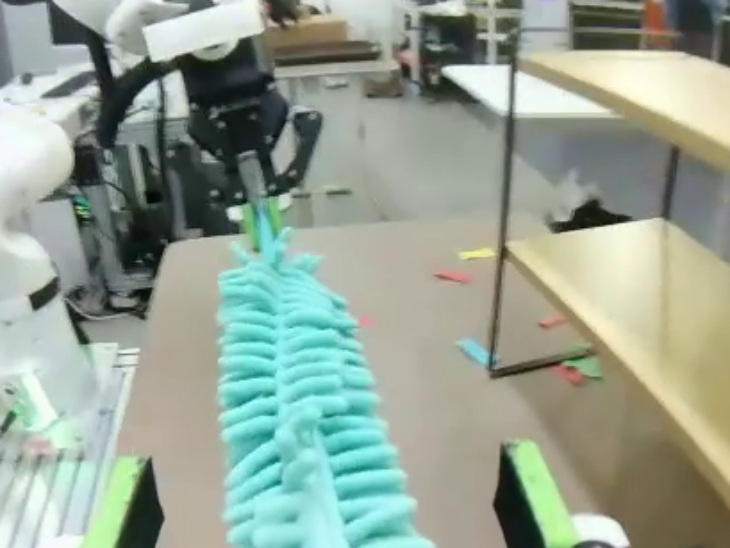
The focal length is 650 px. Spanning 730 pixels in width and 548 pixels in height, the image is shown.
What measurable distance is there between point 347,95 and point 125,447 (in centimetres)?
514.4

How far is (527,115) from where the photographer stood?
1.624 metres

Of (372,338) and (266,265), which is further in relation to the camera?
(372,338)

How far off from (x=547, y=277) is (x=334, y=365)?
0.316m

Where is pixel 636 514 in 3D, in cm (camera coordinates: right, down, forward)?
(24.1, 20.8, 50.4)

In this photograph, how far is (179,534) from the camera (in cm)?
49.9

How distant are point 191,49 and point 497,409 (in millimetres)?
448

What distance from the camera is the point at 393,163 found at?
12.798 ft

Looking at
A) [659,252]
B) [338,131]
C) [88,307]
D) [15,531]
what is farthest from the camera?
[338,131]

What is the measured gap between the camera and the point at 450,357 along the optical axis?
71.5 cm

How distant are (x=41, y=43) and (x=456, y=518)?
598.7cm

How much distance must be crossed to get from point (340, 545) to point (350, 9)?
22.613 feet

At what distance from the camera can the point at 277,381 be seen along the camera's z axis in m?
0.274

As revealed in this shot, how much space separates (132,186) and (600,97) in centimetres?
232.1

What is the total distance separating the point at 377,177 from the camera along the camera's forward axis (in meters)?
3.709

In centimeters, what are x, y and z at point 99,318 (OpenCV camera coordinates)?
(-103.2, 17.5, 235.6)

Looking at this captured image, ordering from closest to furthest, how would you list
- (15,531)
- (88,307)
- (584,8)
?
(15,531) → (88,307) → (584,8)

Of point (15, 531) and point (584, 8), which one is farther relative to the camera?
point (584, 8)

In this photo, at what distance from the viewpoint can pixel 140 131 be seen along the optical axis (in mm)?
2099

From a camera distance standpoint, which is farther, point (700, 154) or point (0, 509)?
point (0, 509)

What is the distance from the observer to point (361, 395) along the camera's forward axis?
0.889ft

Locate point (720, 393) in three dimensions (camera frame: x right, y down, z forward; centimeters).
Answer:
(24.9, 8.2, 39.8)

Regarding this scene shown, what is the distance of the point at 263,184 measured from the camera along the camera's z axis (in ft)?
1.586
